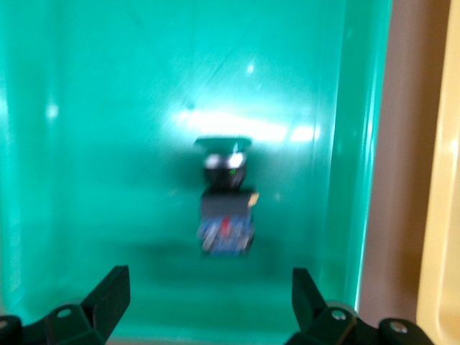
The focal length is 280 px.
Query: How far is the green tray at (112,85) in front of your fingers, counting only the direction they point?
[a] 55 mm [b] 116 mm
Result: [a]
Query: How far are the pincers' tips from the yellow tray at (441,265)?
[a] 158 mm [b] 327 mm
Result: [a]
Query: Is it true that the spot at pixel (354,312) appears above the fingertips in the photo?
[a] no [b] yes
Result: [a]
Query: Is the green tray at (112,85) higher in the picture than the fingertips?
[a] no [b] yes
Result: [b]
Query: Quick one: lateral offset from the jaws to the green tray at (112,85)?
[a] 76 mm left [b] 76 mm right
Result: [a]
